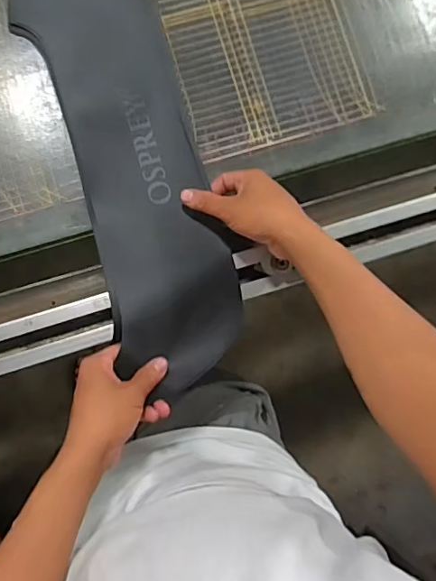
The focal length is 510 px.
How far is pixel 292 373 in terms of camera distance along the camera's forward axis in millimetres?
1454

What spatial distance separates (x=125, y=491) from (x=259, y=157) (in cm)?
39.3

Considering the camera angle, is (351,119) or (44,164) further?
(351,119)

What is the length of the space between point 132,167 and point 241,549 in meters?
0.382

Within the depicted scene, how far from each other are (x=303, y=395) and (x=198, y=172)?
3.305 feet

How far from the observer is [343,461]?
146.0 cm

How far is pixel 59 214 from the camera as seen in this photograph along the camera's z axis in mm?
549

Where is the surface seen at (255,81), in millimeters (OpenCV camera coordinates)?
(41, -251, 597)

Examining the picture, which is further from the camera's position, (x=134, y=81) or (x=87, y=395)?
(x=134, y=81)

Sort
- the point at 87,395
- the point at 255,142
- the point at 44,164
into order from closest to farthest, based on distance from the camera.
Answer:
the point at 87,395
the point at 44,164
the point at 255,142

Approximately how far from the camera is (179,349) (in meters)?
0.537

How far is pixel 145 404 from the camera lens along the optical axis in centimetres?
50.2

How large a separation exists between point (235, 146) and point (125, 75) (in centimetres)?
15.2

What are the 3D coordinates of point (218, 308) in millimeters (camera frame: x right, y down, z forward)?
(-4, 16, 560)

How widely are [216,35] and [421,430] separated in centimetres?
46.0

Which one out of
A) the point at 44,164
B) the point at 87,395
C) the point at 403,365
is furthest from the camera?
the point at 44,164

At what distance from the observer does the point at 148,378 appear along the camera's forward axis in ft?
1.677

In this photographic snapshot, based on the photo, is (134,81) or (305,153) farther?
(305,153)

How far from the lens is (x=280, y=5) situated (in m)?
0.600

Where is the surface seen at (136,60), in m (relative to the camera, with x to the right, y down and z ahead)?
(-0.093, -0.263, 0.545)

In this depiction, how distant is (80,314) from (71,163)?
6.75 inches

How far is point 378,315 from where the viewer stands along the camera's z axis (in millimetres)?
436

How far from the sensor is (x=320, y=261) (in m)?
0.463
